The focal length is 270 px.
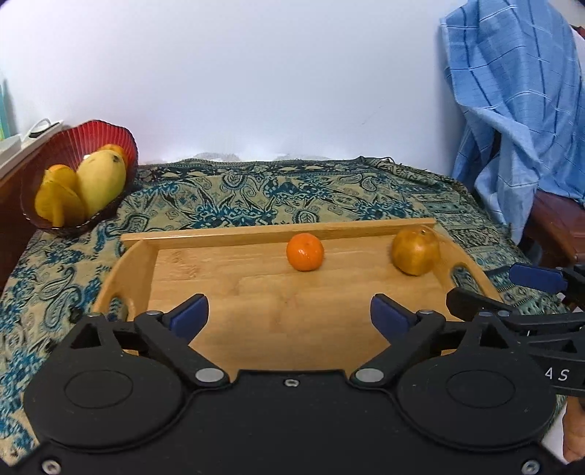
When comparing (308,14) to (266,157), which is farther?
(266,157)

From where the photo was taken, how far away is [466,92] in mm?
466

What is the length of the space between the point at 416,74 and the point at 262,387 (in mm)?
673

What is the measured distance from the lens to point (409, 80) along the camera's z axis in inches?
20.43

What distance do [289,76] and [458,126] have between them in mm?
478

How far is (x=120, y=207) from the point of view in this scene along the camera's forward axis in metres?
0.324

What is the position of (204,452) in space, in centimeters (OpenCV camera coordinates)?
(-1.6, 4.1, 3.6)

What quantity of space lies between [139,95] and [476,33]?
2.566 ft

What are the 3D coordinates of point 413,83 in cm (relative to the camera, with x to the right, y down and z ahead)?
(28.6, -34.3, 52.4)

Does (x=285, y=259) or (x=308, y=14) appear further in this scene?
(x=308, y=14)

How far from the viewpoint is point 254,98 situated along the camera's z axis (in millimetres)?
507

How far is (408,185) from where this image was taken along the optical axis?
47.5 cm

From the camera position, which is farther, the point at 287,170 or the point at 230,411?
the point at 287,170

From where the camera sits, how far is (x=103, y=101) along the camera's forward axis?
43.1 cm

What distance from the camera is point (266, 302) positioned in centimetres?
23.5

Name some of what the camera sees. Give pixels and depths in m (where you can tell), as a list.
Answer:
- red bowl (54, 145)
- wooden tray (256, 303): 0.233 m
- mango (101, 183): 0.293 m
- small orange tangerine (304, 251): 0.254 m
- larger yellow-brown orange (415, 250): 0.248 m
- blue checked cloth (512, 110)

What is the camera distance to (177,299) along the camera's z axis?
8.93 inches

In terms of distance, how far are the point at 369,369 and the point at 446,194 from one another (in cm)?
50.7
